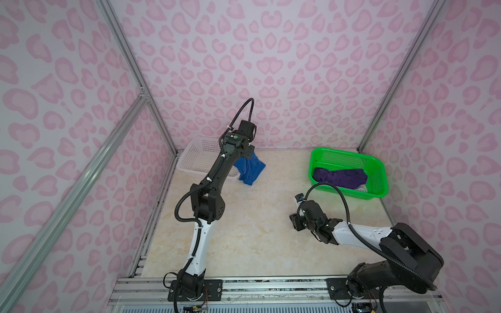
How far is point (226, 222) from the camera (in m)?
0.932
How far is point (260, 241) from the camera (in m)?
0.876
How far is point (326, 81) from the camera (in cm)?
94.4
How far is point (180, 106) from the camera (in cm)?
103.2
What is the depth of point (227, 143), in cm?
69.2
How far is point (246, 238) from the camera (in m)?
0.881
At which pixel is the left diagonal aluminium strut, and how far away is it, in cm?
(138, 103), 88.1 cm
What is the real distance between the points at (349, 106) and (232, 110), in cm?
62.5
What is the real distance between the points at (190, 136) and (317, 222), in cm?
88.1
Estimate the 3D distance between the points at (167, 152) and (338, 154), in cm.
102.1
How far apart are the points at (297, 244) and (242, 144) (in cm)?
50.7
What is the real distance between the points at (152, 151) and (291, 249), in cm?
85.6
